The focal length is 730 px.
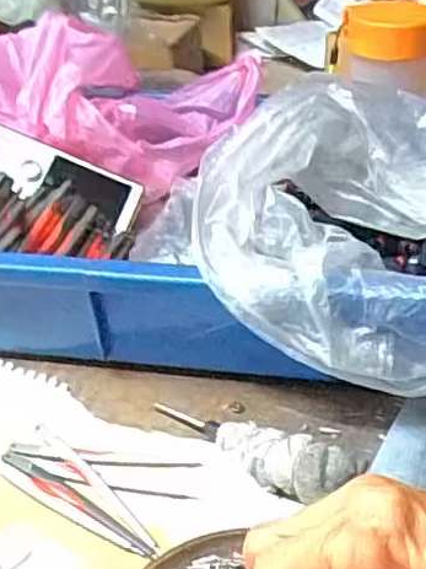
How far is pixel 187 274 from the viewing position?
0.38 m

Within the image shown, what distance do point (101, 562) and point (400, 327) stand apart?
0.18 metres

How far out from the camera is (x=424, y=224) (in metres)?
0.42

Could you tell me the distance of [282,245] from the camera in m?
0.39

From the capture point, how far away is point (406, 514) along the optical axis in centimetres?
21.4

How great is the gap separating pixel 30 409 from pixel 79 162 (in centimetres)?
22.1

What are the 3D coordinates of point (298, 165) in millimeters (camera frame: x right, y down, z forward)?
(49, -66, 422)

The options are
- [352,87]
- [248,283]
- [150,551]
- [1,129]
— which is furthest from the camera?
[1,129]

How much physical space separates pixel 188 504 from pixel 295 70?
27.15 inches

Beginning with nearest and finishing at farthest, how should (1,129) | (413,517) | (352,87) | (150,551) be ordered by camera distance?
(413,517) < (150,551) < (352,87) < (1,129)

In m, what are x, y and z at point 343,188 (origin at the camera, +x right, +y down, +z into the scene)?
(0.078, -0.057, 0.445)

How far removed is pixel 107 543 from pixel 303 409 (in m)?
0.14

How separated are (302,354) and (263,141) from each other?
120 mm

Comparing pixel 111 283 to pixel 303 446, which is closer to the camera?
pixel 303 446

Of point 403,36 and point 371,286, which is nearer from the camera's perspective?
point 371,286

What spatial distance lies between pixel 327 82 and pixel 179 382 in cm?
19.0

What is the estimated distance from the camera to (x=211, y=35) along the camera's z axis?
895 mm

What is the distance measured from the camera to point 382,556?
214mm

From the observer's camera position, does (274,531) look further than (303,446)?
No

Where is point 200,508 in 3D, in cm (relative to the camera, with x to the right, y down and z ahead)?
(-0.6, 10.9, 34.6)

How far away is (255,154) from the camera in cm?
40.6

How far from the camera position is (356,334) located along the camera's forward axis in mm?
362

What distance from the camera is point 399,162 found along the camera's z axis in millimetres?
435
